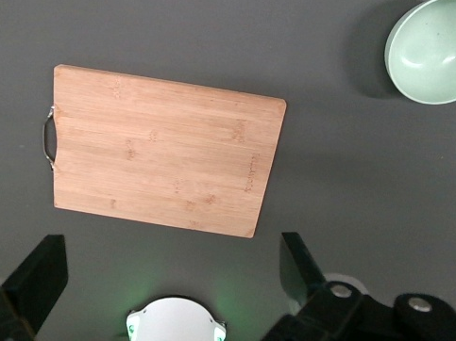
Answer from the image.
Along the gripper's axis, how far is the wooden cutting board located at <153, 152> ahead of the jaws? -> 385 millimeters
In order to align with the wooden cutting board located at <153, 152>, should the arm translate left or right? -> Left
